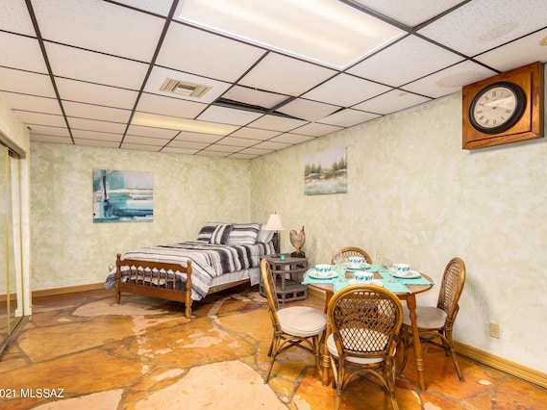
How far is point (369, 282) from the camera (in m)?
2.28
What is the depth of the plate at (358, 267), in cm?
283.0
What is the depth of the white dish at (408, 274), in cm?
254.6
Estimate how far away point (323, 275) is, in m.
2.52
